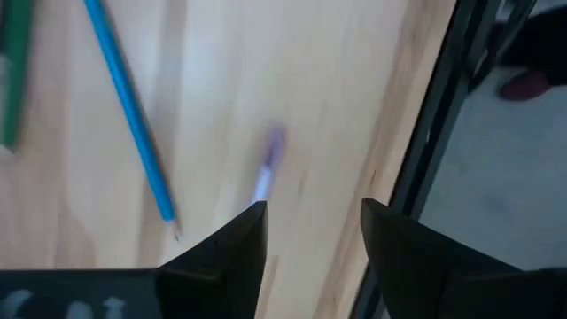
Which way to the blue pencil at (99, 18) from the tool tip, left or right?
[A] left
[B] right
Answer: [A]
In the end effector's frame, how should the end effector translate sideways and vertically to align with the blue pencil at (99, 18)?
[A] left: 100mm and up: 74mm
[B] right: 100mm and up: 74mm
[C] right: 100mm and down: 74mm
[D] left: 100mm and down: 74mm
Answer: [A]
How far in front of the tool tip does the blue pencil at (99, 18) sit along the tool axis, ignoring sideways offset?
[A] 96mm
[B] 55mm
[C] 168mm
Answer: [B]
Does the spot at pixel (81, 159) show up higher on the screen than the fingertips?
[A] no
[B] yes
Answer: [B]
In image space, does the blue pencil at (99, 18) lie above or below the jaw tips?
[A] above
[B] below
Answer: [A]
